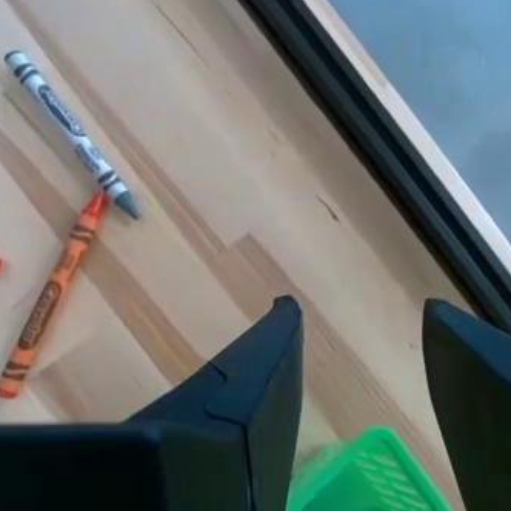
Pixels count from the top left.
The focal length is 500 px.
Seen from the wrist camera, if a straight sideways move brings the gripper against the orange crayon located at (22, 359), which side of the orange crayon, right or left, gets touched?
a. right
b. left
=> a
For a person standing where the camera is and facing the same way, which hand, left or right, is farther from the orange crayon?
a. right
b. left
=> a
